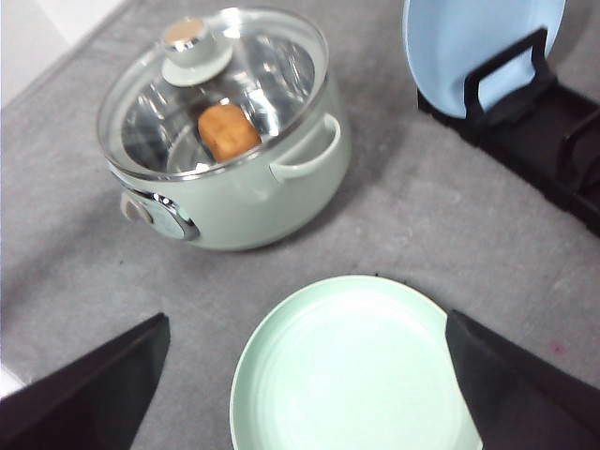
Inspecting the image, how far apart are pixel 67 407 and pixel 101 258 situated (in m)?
0.479

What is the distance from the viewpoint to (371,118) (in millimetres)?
534

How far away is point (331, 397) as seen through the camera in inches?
13.86

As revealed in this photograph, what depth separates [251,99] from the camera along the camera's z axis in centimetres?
50.6

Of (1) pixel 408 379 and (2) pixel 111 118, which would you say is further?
(2) pixel 111 118

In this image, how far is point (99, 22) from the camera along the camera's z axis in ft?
2.907

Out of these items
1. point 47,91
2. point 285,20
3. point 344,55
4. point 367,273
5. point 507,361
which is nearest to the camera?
point 507,361

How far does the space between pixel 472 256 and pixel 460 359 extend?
308 mm

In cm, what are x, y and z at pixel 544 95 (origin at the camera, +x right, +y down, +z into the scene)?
(25.9, -14.1, 46.8)

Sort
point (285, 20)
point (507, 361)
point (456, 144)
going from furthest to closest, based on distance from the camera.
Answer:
point (456, 144), point (285, 20), point (507, 361)

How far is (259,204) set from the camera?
1.266 feet

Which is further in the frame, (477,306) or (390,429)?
(477,306)

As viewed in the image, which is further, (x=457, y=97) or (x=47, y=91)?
(x=47, y=91)

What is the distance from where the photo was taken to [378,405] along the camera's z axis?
0.340m

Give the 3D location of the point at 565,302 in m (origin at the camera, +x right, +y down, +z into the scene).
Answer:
(0.216, 0.066, 0.358)

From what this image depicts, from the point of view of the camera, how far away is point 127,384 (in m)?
0.099

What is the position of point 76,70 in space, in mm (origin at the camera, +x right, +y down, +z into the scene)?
(-428, -283, 788)

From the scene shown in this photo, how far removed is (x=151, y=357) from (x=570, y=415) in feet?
0.308

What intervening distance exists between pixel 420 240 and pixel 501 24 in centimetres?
25.2

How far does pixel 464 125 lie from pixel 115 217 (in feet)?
1.436

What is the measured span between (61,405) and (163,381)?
361 millimetres

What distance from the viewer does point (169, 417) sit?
384 millimetres

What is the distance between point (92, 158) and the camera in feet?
2.055
